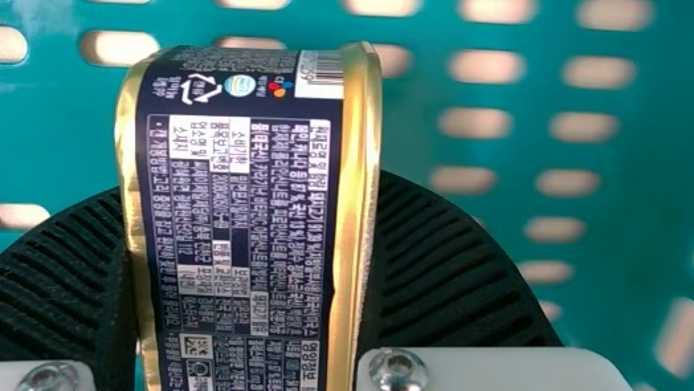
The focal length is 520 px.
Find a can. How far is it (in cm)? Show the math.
Position in the image: (248, 147)
Endpoints: (127, 243), (371, 243)
Span in the image = 371 - 127 = 244 px
Physical span ≈ 4.8 cm
Depth = focal length · physical span / span in the image = 520 · 4.8 / 244 = 10.2 cm
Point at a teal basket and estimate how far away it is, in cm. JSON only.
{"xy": [537, 11], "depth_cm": 15.8}
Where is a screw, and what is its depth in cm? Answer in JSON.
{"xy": [48, 385], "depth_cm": 6.5}
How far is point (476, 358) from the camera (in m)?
0.068
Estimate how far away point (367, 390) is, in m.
0.064
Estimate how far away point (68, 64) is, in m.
0.156
